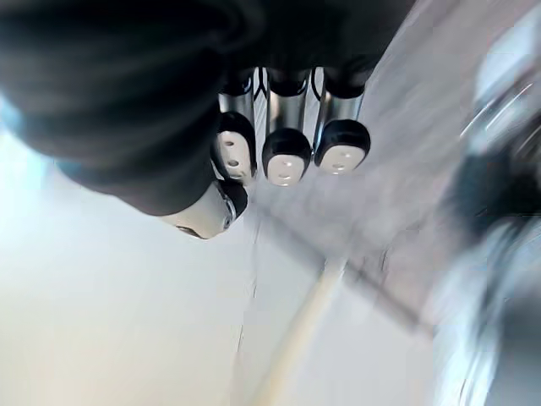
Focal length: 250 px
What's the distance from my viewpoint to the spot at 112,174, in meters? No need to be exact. Approx. 0.07 meters
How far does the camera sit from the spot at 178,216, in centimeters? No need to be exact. Approx. 10 centimeters
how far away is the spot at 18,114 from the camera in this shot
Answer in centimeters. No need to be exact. Approx. 5 centimeters
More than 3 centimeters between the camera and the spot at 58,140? Yes
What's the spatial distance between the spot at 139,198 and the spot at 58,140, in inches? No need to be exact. Approx. 1 inch
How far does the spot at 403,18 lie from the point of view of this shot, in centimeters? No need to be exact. Approx. 7 centimeters
